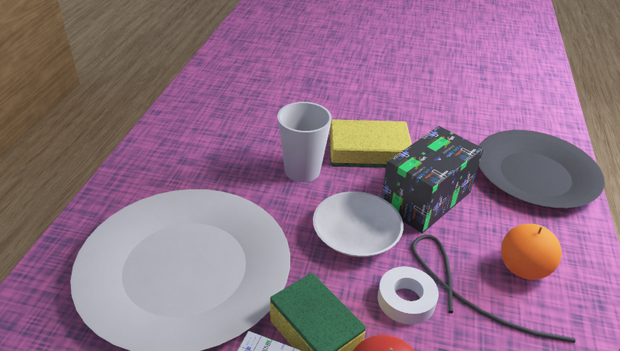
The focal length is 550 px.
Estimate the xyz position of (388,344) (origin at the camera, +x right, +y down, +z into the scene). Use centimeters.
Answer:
(7.0, 15.1, 48.9)

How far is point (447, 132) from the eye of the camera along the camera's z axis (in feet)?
2.38

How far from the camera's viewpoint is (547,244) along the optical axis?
1.979 feet

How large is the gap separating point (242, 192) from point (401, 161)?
21.6cm

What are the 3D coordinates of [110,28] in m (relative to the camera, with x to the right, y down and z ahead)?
(-0.987, -0.727, 2.699)

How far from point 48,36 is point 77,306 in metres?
1.77

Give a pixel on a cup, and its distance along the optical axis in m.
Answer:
(303, 143), 0.702 m

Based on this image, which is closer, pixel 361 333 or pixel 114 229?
pixel 361 333

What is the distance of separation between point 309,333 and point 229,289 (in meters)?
0.12

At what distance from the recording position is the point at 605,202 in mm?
746

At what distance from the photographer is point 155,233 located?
665 mm

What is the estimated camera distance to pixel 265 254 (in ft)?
2.09

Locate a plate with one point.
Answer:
(541,169)

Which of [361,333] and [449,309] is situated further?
[449,309]

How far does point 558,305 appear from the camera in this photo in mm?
611

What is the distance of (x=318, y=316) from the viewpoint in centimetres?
53.8

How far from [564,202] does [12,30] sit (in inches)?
72.17

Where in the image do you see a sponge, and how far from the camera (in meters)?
[366,142], 0.777 meters

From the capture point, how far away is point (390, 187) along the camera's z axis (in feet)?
2.27

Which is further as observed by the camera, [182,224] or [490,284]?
[182,224]
